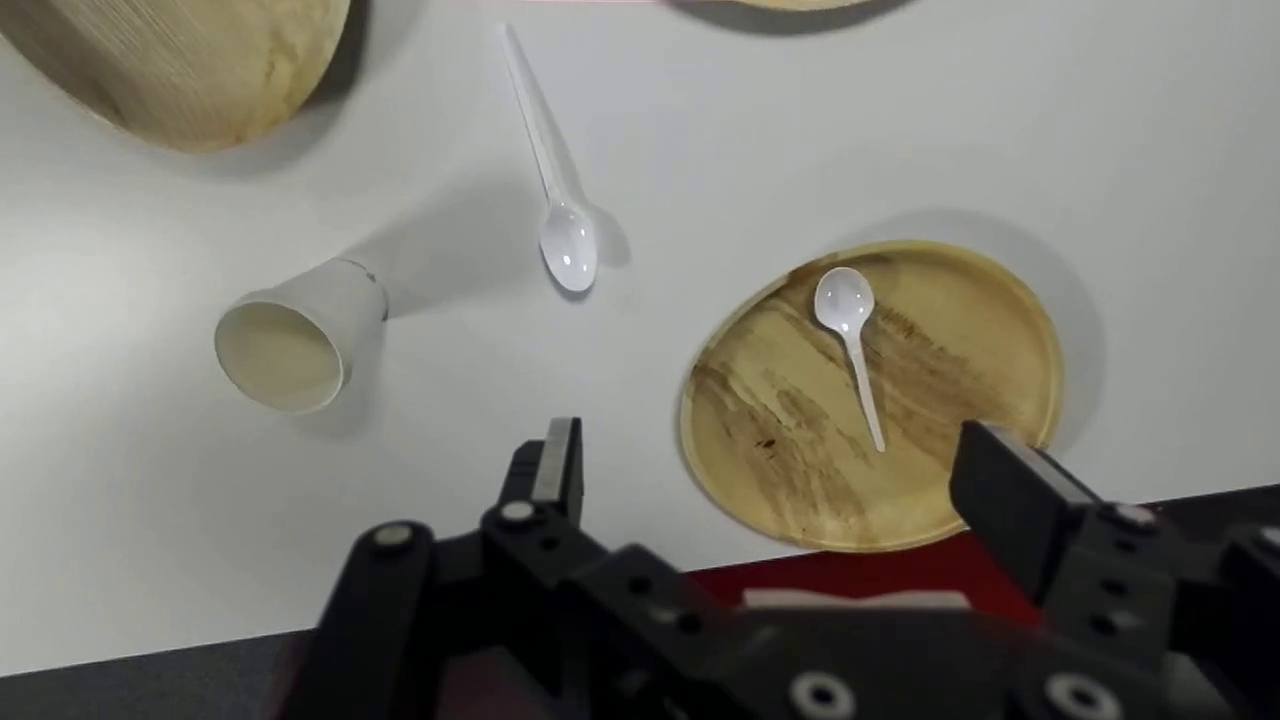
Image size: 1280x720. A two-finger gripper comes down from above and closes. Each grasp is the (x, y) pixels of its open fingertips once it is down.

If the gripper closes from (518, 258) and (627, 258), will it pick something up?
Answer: Yes

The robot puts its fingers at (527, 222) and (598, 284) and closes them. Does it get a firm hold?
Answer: Yes

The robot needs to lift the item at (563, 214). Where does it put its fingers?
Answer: [[527, 242], [612, 243]]

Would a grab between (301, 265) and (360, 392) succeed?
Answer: Yes

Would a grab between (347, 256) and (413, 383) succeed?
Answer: No

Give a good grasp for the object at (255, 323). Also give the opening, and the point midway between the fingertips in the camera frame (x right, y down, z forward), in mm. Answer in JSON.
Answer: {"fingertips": [[255, 275], [365, 378]], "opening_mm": 90, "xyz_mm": [-201, -20, 435]}

